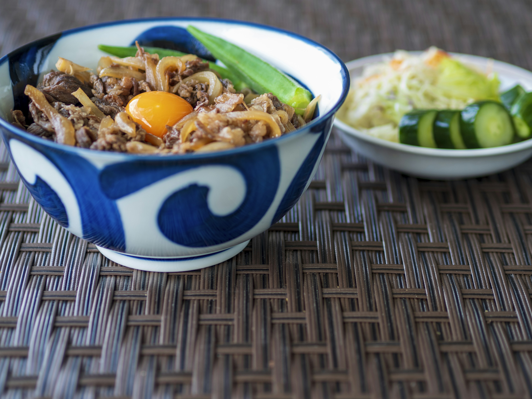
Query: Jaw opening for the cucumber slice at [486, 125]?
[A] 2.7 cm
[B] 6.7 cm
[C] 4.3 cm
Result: [A] 2.7 cm
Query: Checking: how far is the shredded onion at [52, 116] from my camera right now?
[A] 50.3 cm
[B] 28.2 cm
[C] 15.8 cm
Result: [B] 28.2 cm
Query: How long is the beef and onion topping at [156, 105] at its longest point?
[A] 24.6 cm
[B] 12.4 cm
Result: [B] 12.4 cm
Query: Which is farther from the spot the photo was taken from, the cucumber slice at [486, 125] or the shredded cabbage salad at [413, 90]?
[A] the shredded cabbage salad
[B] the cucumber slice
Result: [A] the shredded cabbage salad
